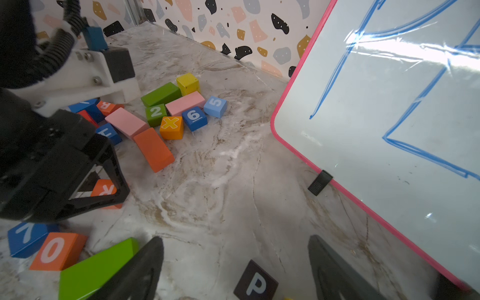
Question: Which way, left or right in the camera's view, would the blue cube near (194, 117) move if kicked on the side turned toward the block near (59, 253)?
Answer: right

Question: To keep a tool well away from the block near (59, 253), on which side of the blue cube near (194, 117) should it wait, right or left in the image?
Answer: right

Question: In an image editor, if I drag the yellow cube near (187, 81) horizontally until it overlaps the gripper, which direction, right or left, do I drag?
Answer: right

Question: To drag the whiteboard near (377, 114) toward the middle of the image, which side of it do you hold, right or left?
Answer: left

Question: Panning which way, left or right, would be sensible if you want the whiteboard near (377, 114) centred in the shot?
Answer: right

Question: Suppose a sound pulse were emitted from the camera. Which would it hit later, the blue cube near (194, 117) or the block near (59, 253)?
Answer: the blue cube

